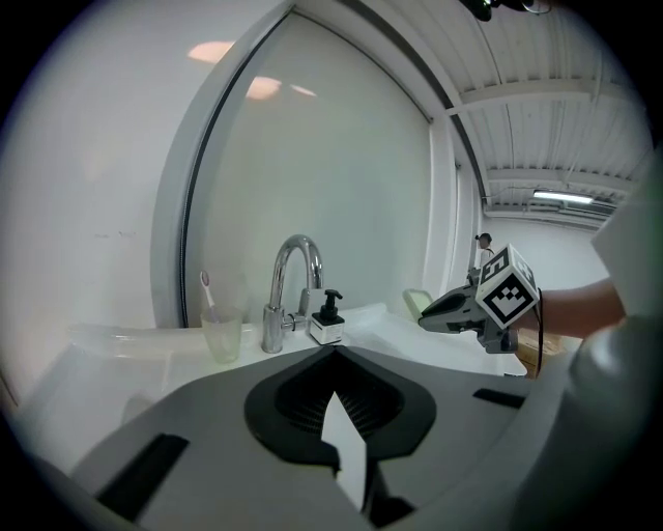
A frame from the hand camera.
The camera sees the faucet seen at [294, 271] at a depth of 56.7 cm.
Between the point at [212, 320] and the faucet seen at [294, 271], the distance is 34.4 cm.
Measured from the camera, the closer of the point at [380, 134] and the point at [412, 286] is the point at [380, 134].
The camera is separated from the point at [415, 261] by 115.4 cm.
Measured from the camera, the farther of the point at [251, 231] and the point at [397, 132] is the point at [397, 132].
Along the camera's viewing axis, the point at [229, 144] is 37.0 cm out.
The point at [212, 320] is at a depth of 24.6 cm.
